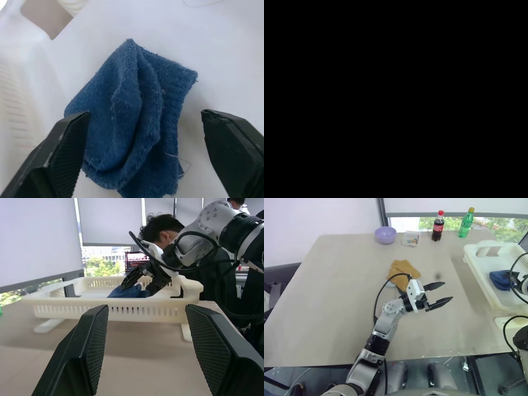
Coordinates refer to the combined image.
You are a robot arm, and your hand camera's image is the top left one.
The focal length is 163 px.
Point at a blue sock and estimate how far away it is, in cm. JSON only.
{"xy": [132, 119], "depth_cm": 9.4}
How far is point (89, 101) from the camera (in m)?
0.125
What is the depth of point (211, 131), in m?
0.087
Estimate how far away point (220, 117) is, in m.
0.079
